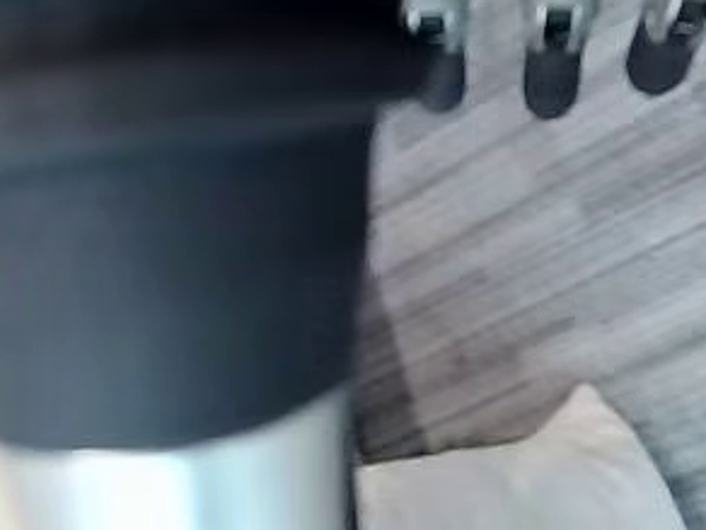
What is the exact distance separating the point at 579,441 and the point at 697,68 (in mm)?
310

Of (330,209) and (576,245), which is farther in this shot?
(576,245)

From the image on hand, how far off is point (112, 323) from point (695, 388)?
520 millimetres

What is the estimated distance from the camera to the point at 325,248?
2.75 inches

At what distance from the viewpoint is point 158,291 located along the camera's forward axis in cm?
6.6

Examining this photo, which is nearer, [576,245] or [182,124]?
[182,124]

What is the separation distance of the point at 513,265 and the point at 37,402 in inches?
21.80

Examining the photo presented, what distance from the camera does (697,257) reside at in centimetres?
52.4

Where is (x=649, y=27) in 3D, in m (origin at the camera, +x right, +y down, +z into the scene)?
(0.063, -0.051, 0.150)

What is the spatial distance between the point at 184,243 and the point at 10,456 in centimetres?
3.1

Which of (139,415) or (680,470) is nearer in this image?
(139,415)

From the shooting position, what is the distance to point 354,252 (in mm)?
74

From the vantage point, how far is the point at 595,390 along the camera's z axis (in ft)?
1.772

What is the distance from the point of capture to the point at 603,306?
21.77 inches

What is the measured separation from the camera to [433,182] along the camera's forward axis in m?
0.661

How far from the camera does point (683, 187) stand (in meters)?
0.542

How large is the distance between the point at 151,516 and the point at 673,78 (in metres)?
0.142

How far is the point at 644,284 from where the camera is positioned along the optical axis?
0.541m

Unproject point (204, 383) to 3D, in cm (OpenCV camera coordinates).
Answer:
(-1.3, 1.1, 6.7)

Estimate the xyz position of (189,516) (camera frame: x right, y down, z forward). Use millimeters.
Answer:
(-14, 23, 68)

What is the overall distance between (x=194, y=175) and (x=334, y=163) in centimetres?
1.2
